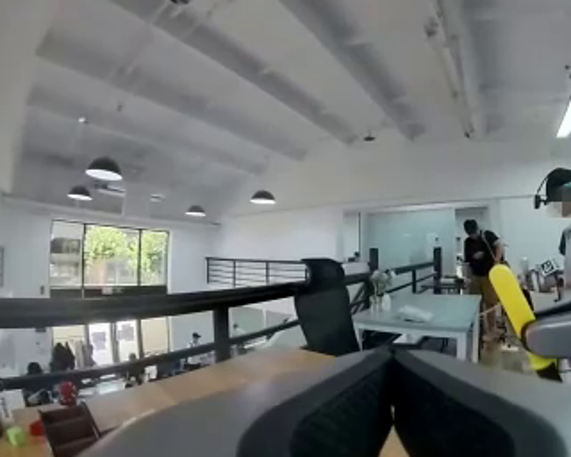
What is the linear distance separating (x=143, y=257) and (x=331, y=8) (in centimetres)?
673.2

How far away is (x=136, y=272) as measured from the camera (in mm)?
6748

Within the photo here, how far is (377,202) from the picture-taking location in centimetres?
531.8

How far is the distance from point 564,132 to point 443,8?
2.652m

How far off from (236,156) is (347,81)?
3.695m

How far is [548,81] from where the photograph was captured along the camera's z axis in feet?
6.909

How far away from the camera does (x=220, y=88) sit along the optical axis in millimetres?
4334

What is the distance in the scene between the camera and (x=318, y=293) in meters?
1.393

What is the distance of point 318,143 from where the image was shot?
20.231 feet

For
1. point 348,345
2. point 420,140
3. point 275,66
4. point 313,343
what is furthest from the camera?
point 420,140

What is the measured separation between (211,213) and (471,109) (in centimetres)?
671.8

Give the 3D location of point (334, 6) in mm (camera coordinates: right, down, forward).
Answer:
(351, -2367, 2357)

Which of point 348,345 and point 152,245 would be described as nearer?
point 348,345

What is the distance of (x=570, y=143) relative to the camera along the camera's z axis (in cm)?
279.2

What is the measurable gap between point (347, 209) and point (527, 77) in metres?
4.276

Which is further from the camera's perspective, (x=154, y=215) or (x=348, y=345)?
(x=154, y=215)

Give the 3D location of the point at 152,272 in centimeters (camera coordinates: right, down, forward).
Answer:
(-342.0, 109.8, 704.2)

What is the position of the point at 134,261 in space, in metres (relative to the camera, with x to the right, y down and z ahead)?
(-3.738, 0.804, 6.736)

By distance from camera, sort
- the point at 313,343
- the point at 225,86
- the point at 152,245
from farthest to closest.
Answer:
the point at 152,245, the point at 225,86, the point at 313,343

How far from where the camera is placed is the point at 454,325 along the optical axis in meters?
1.308

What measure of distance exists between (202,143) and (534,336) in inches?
262.76

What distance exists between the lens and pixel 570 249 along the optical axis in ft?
2.385

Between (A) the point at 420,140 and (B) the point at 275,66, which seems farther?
(A) the point at 420,140
